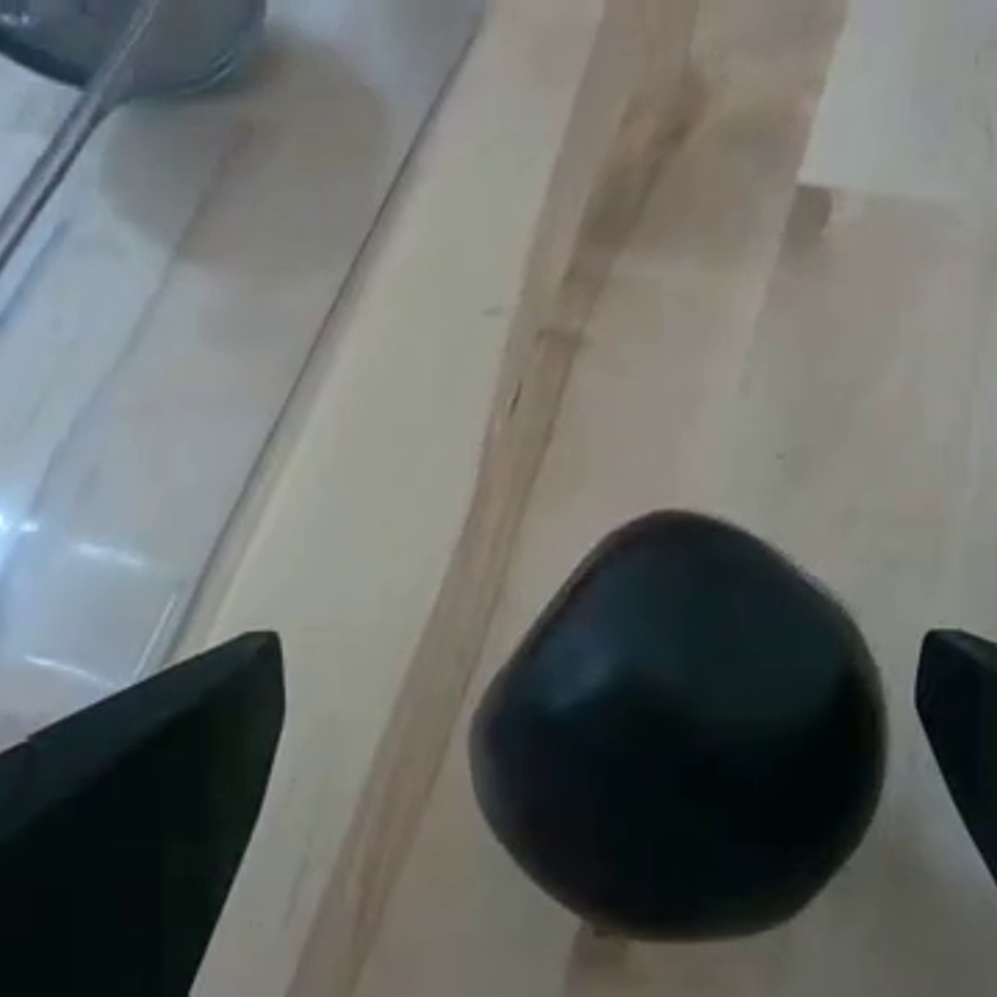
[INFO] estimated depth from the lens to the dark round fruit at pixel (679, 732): 104 millimeters
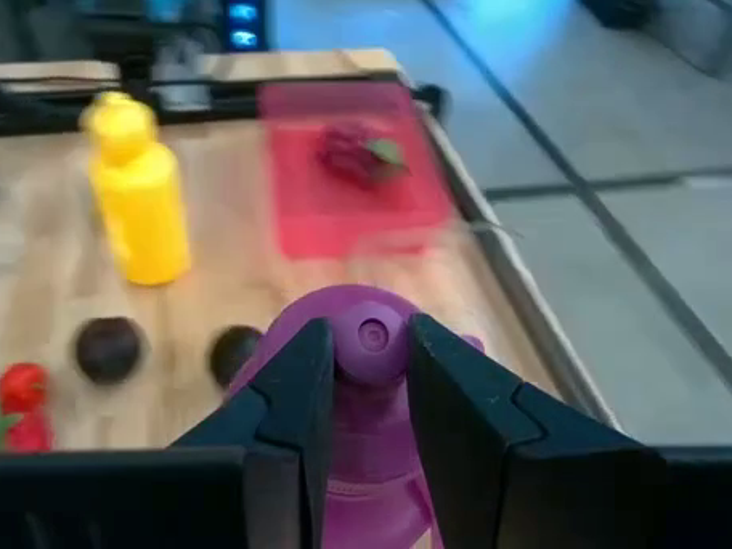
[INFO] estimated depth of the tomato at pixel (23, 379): 417 millimeters
